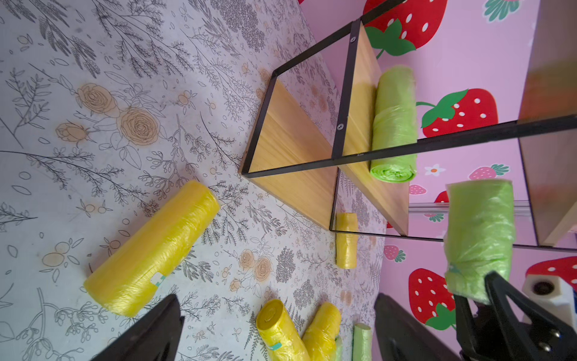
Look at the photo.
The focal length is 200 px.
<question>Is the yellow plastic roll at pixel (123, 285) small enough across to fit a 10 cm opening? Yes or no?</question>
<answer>Yes.</answer>
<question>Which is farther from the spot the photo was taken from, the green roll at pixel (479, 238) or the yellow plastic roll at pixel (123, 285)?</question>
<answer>The green roll.</answer>
